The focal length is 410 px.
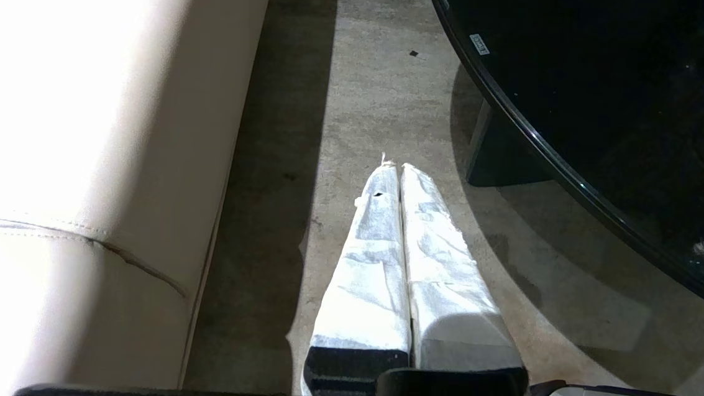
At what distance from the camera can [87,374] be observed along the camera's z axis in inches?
11.10

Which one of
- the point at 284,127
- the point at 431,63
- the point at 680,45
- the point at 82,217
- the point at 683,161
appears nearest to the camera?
the point at 82,217

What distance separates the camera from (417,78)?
0.91m

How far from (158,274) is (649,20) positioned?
0.55 meters

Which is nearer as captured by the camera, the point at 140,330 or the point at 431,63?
the point at 140,330

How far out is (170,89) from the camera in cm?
37.7

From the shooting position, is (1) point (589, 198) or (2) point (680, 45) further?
(2) point (680, 45)

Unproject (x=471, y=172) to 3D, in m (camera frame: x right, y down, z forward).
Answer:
(0.222, -0.047, 0.747)

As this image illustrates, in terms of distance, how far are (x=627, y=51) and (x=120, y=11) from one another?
0.48 m

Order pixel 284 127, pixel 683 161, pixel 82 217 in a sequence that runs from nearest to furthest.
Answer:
pixel 82 217 < pixel 683 161 < pixel 284 127

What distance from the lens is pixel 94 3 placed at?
0.37 m

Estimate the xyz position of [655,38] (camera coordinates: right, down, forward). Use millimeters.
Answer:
(303, -160, 394)

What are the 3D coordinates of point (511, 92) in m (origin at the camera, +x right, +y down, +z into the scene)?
(0.140, -0.093, 0.351)

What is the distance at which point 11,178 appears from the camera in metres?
0.30

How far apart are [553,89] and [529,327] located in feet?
1.54

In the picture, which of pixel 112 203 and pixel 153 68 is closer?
pixel 112 203

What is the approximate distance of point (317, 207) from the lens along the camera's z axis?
76.1 cm

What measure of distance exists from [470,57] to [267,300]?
1.659 feet

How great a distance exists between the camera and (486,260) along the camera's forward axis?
28.60 inches

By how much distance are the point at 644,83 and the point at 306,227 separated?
54.3cm

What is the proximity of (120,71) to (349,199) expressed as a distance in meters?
0.48

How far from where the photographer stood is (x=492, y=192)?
78.8 cm

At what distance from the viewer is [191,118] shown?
0.43 meters
